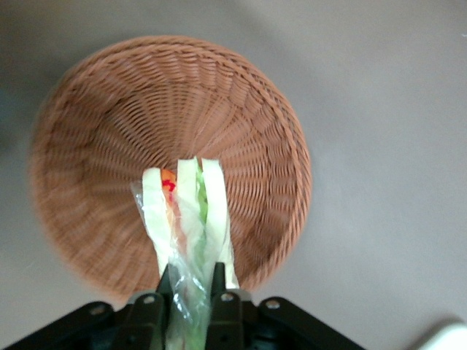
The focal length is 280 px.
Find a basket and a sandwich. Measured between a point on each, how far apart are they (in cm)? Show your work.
Basket: at (95, 146), depth: about 32.5 cm
Sandwich: at (190, 218), depth: about 16.5 cm
Offset in the image plane: about 14.9 cm
Depth offset = 32.5 - 16.5 = 16.0 cm
Total distance = sqrt(offset in the image plane^2 + depth offset^2) = sqrt(14.9^2 + 16.0^2) = 21.9 cm
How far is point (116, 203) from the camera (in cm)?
33.7
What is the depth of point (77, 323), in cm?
9.7
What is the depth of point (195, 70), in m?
0.293
